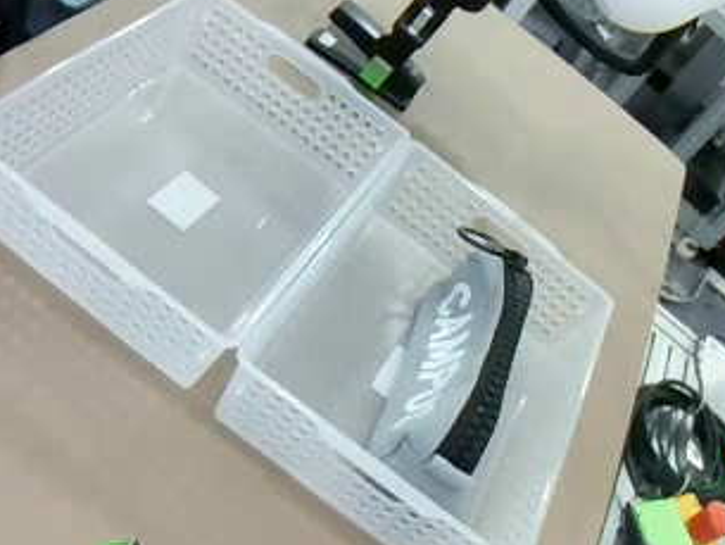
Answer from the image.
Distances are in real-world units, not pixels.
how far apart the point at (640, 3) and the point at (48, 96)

17.1 in.

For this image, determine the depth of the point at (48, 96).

21.4 in.

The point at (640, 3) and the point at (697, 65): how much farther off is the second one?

79.4 in.

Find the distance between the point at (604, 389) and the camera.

29.1 in.

